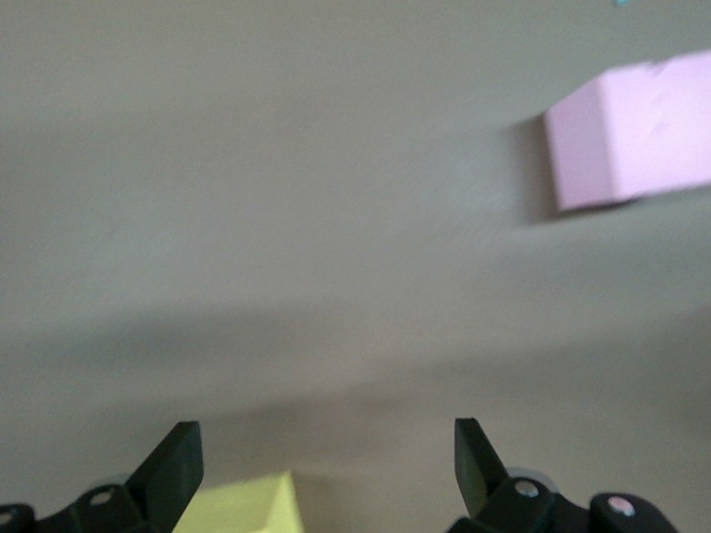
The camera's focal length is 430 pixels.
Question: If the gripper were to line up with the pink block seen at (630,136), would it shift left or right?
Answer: Looks like right.

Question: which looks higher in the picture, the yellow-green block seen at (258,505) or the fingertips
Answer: The fingertips are higher in the picture.

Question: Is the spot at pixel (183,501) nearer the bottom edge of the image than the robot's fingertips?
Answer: Yes.

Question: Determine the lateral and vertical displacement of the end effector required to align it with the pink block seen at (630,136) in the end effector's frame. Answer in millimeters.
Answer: In the gripper's frame, pointing the fingers straight at the pink block seen at (630,136) calls for a shift of 144mm right and 118mm up.

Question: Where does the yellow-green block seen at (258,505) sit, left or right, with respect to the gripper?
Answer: That's left.

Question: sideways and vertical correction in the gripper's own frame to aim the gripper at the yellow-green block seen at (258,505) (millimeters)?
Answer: It's 44mm left and 79mm down in the gripper's frame.

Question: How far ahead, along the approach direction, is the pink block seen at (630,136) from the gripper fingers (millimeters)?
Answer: 56mm more.

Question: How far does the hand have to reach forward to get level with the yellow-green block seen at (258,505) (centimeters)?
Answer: Approximately 6.3cm.

